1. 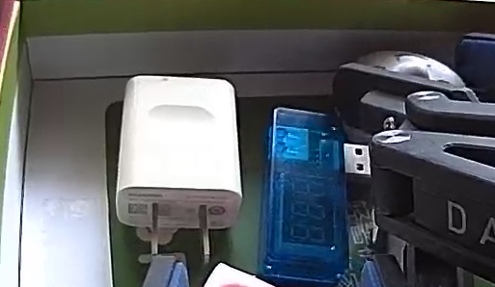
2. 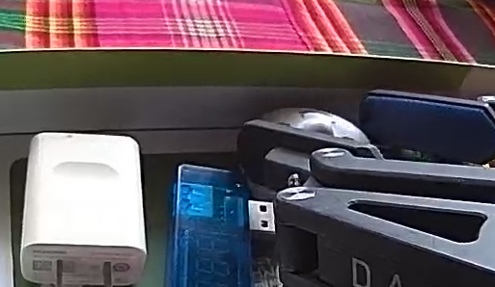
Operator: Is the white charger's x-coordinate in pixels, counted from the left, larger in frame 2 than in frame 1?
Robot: no
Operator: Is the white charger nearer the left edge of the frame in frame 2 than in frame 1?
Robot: yes
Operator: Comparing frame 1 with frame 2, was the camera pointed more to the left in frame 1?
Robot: yes
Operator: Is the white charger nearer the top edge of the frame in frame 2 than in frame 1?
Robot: no
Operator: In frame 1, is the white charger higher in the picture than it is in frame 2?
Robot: yes
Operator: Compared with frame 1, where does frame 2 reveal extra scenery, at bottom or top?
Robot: top
